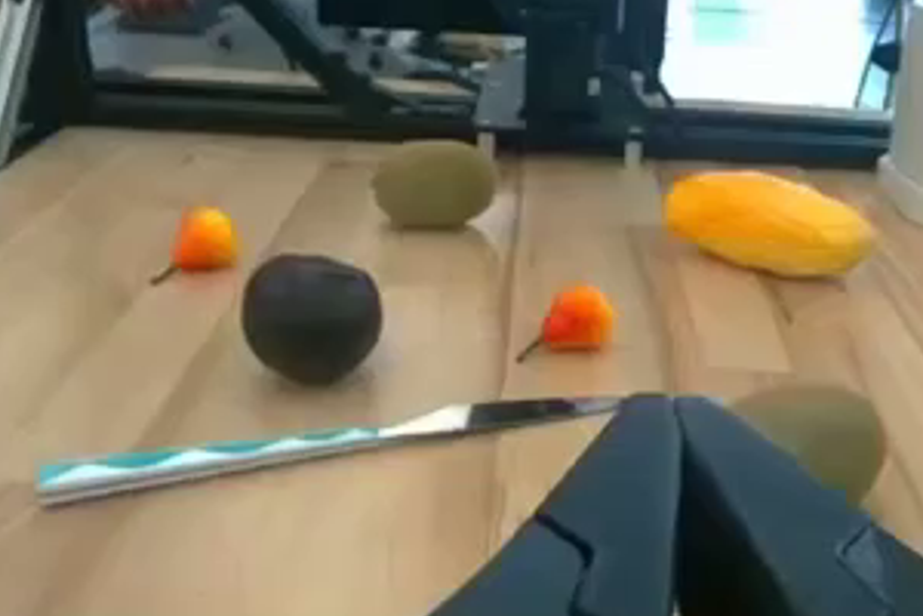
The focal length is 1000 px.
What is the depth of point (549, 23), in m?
0.714
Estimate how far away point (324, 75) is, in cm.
73.1
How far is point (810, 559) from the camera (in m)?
0.068
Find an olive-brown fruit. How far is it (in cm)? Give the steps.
Location: (432, 177)
Opposite edges: (373, 184), (496, 184)
Apparent span = 496 − 373 = 123 px
True span ≈ 7.2 cm
Depth = focal length × true span ÷ apparent span = 1000 × 7.2 ÷ 123 = 58.5 cm
